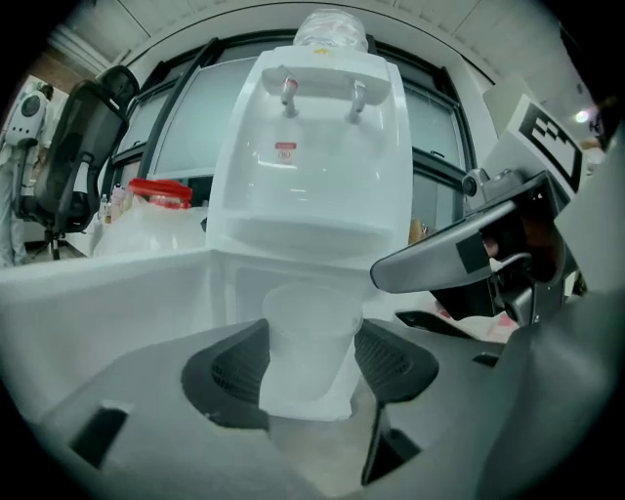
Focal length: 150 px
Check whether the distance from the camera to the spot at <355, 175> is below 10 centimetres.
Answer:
No
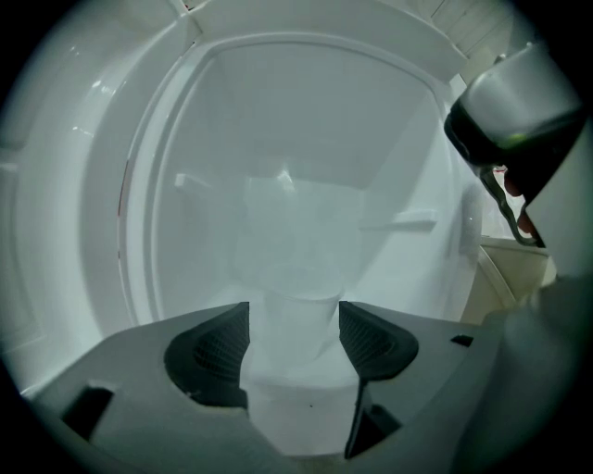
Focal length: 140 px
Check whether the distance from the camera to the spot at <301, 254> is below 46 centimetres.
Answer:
Yes
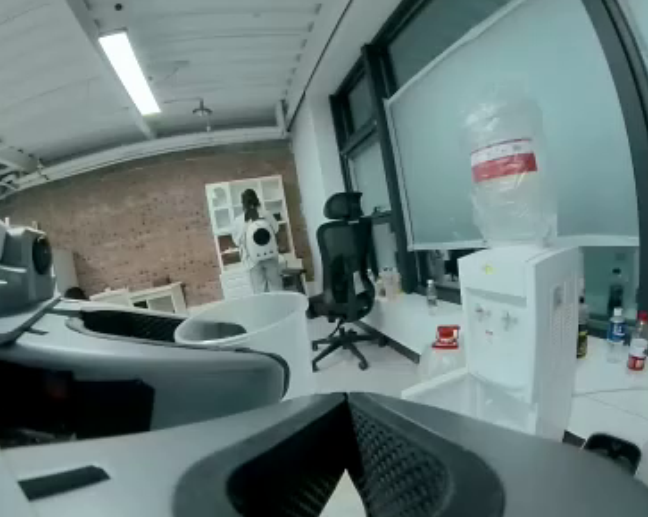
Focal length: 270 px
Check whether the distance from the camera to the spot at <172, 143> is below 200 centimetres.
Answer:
No
